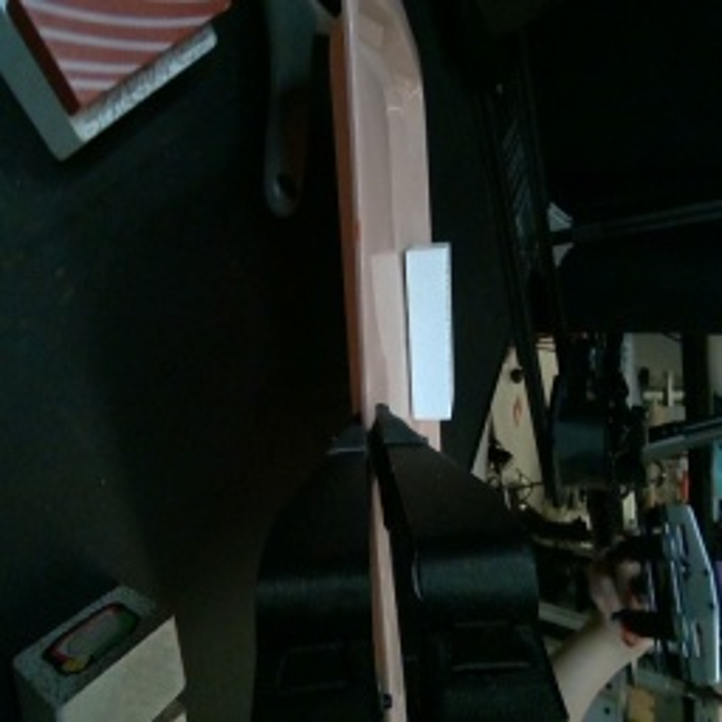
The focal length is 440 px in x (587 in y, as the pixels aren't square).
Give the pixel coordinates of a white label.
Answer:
(427, 328)

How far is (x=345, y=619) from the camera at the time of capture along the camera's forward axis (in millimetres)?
69

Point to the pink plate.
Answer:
(376,198)

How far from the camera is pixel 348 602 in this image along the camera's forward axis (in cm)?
7.0
